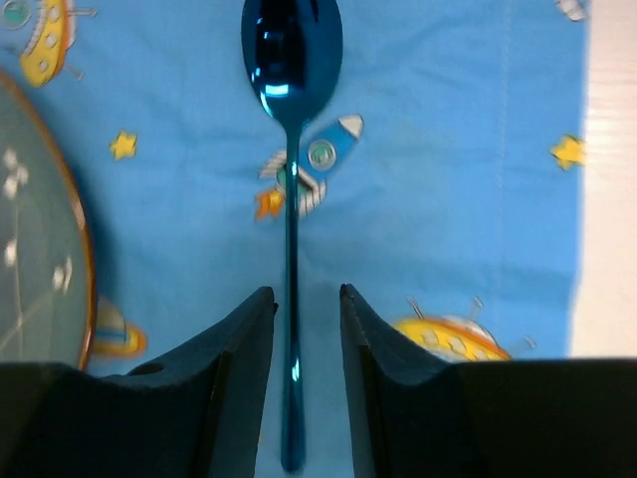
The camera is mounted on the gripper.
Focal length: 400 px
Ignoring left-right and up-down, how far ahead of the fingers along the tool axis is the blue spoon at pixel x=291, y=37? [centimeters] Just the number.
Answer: 7.6
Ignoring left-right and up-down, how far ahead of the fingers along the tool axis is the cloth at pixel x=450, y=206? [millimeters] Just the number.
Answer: 33
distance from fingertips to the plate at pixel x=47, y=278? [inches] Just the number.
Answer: 4.5
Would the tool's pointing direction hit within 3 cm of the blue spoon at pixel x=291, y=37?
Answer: no
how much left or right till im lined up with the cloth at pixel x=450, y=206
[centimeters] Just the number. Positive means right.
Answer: +5.9
